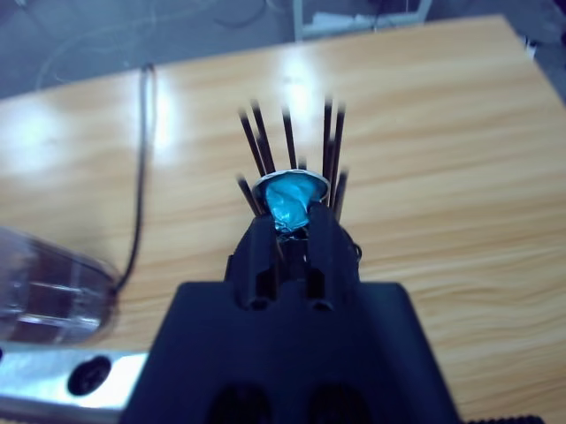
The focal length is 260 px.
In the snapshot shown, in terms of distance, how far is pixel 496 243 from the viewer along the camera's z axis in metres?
0.292

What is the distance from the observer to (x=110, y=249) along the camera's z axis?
32.0cm

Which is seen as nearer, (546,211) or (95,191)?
(546,211)

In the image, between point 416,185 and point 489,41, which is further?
point 489,41

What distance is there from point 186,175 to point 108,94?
0.214 m

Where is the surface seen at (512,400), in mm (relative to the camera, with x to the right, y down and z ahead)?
(210, 167, 239)

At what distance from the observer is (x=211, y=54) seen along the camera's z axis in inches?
60.26

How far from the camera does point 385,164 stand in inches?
13.27

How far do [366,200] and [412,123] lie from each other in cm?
13.5

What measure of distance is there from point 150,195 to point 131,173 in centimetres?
4.8

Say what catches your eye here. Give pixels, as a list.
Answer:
- clear wall (49, 286)

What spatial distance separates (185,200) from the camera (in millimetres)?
337

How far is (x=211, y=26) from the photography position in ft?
5.314

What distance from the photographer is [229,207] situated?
1.083 ft

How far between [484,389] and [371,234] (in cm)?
18.2

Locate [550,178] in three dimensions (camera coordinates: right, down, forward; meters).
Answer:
(0.321, -0.055, 0.315)

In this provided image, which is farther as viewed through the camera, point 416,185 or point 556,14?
point 556,14

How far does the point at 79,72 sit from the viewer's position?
155.4cm
